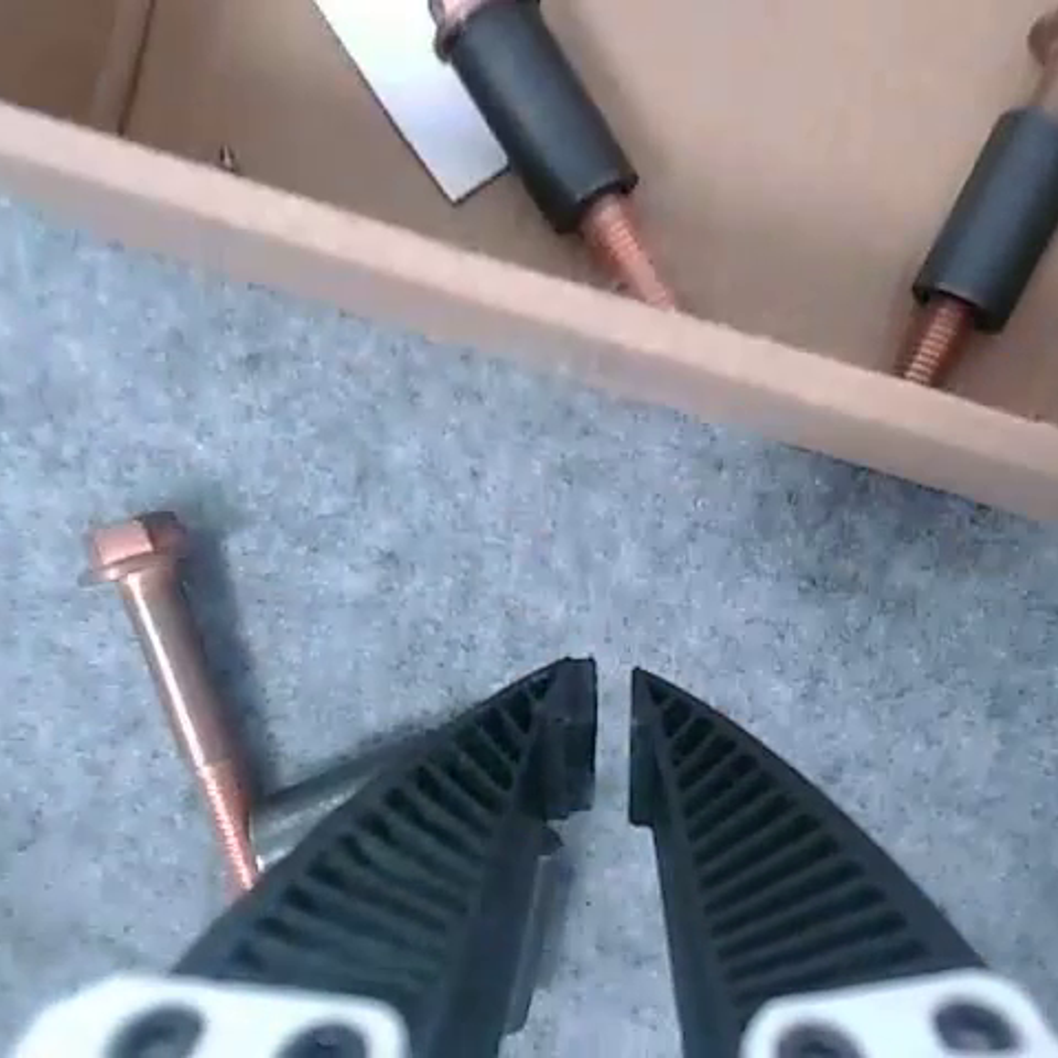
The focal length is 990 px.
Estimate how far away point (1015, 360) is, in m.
0.19
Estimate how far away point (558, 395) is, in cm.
18.6
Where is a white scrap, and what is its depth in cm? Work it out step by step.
Position in the image: (411, 80)
Endpoints: (382, 104), (445, 64)
Size in pixels = sqrt((445 - 382)^2 + (104 - 64)^2) = 75 px
True size: about 1.4 cm
Distance from the camera = focal length * true size / size in pixels = 990 * 1.4 / 75 = 18.5 cm
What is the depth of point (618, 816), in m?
0.19
